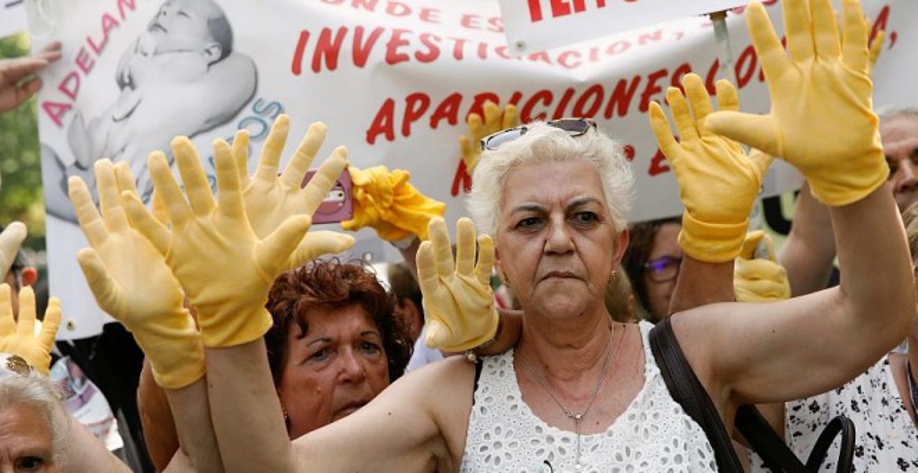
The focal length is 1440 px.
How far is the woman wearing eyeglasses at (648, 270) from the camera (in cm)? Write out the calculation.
Edges: (671, 216), (647, 319)
Physical span ≈ 37.1 cm
Span in pixels = √((671 - 647)² + (319 - 216)²) = 106 px
Distance = focal length · physical span / span in pixels = 1440 · 37.1 / 106 = 504.0 cm
